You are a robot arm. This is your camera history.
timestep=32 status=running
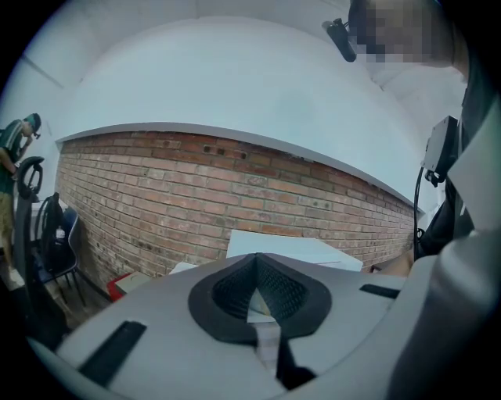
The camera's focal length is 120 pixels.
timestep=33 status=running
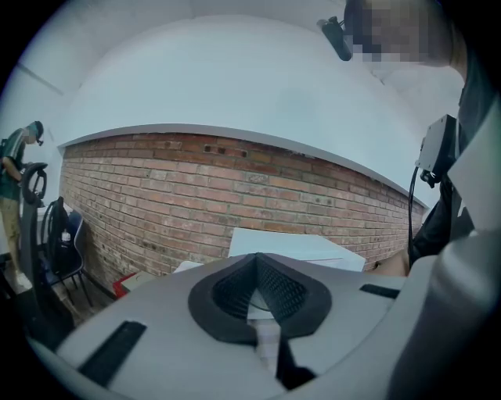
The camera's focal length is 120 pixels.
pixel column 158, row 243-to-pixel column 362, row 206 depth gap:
12.5 centimetres
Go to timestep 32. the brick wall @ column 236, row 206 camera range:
58.5 centimetres
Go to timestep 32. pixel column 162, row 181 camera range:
54.3 centimetres
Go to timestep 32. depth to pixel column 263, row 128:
46.5 centimetres
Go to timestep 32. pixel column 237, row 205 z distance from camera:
58.6 centimetres
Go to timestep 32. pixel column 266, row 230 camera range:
60.0 centimetres
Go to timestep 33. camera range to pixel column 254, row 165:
60.0 centimetres
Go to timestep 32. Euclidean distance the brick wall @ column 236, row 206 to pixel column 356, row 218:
85.3 centimetres
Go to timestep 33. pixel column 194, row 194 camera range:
57.2 centimetres
